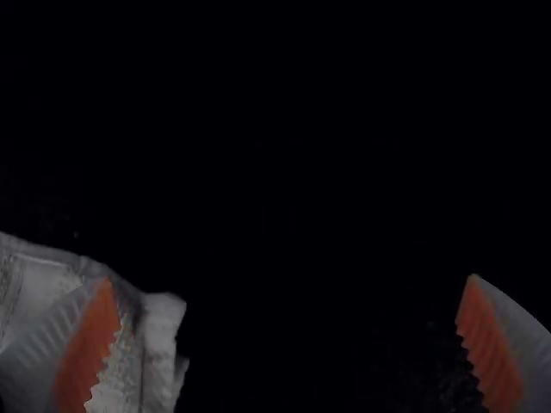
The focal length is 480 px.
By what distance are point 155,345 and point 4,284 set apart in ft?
0.228

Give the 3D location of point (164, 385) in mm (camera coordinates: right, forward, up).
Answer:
(-44, 161, -63)

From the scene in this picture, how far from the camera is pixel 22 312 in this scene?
0.520 ft

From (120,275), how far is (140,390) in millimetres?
50

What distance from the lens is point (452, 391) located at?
0.647ft

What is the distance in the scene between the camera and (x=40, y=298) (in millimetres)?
161

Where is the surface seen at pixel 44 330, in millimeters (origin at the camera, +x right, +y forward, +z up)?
(-54, 92, -26)

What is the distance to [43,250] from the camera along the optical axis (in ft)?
0.549

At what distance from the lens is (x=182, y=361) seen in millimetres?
187

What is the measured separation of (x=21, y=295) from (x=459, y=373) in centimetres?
19.6

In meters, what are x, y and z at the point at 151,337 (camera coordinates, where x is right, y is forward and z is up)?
(-0.047, 0.163, -0.045)

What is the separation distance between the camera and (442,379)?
19.8 centimetres

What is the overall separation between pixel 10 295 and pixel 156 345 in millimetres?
65

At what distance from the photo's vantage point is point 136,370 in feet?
0.532

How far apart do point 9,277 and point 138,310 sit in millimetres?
58

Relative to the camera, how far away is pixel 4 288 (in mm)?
160

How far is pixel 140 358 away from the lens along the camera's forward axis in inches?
6.42
